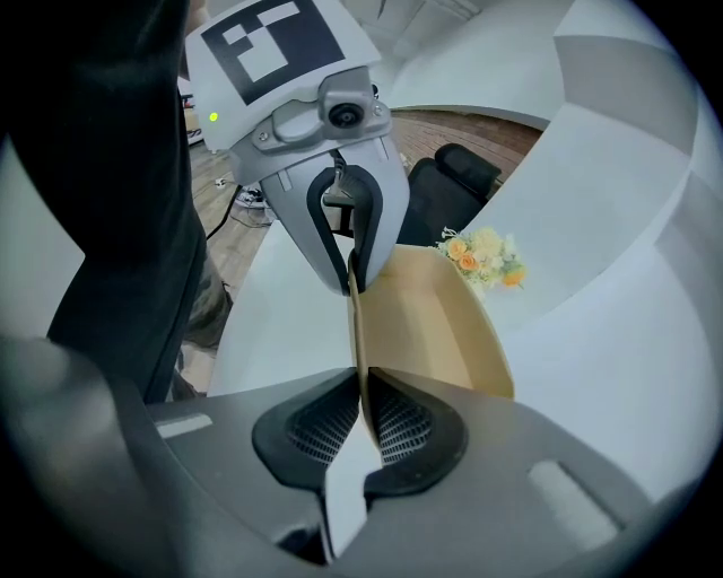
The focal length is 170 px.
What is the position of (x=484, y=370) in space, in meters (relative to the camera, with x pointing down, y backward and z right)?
(0.086, -0.140, 0.123)

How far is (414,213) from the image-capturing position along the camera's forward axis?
82.3cm

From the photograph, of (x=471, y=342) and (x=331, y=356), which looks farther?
(x=331, y=356)

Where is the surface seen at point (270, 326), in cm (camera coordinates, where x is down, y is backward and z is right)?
(6.8, -25.9, -15.0)

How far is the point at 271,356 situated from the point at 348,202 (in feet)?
2.494

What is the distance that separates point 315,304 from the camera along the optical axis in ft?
1.008

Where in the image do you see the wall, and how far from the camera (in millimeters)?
[359, 338], 111 millimeters

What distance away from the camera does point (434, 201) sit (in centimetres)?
75.5

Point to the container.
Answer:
(429, 321)

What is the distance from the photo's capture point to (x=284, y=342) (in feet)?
0.836

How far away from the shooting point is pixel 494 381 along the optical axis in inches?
5.12

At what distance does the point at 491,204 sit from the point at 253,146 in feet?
2.188

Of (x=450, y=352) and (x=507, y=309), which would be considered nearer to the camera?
(x=450, y=352)

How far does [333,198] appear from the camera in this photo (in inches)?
30.71

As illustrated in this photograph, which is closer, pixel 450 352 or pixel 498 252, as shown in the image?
pixel 450 352

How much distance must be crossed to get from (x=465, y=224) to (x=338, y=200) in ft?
1.979

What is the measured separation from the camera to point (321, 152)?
0.088m

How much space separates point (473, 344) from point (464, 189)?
2.639ft

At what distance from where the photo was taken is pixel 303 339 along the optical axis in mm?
269
